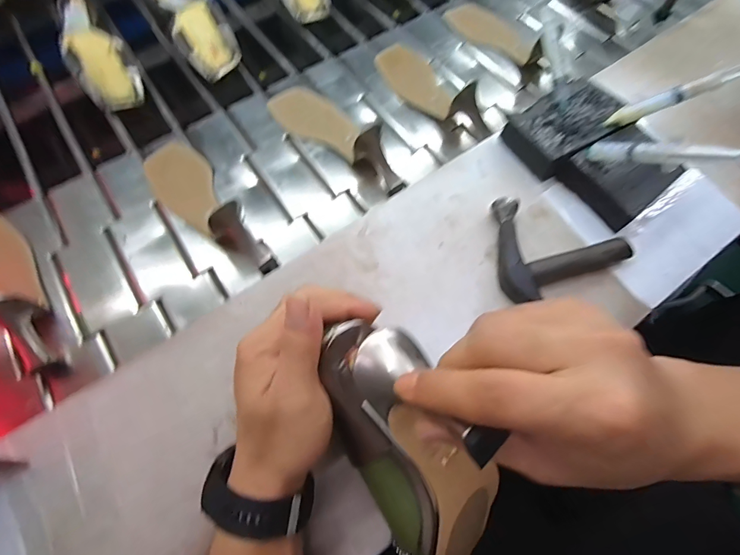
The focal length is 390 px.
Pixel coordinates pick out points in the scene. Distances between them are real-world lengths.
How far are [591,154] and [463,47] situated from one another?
32.9 centimetres

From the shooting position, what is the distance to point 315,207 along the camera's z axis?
486 millimetres

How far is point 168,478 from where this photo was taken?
309mm

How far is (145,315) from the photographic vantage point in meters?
0.427

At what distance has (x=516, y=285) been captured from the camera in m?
0.356

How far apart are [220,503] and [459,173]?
373mm

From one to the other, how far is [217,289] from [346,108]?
1.045 ft

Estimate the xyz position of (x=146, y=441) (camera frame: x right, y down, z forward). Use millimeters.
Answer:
(-184, 135, 318)

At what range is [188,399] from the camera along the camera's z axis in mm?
328

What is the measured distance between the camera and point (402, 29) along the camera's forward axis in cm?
63.2

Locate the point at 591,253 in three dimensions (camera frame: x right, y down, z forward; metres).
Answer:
(0.214, -0.024, 0.373)

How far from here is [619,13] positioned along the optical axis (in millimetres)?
688

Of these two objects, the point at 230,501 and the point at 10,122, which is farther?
the point at 10,122

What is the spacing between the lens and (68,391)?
401 mm

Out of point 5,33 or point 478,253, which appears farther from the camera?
point 5,33

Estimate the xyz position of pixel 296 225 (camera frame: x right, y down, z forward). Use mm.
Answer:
(-91, -64, 474)

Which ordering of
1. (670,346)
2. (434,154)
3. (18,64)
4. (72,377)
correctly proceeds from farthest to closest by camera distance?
(670,346), (18,64), (434,154), (72,377)

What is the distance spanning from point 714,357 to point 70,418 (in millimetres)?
911

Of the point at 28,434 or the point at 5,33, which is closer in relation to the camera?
the point at 28,434

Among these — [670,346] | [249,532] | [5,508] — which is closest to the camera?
[249,532]

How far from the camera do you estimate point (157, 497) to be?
0.997 ft

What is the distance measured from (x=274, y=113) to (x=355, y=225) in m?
0.250

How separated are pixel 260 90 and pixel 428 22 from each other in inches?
11.92
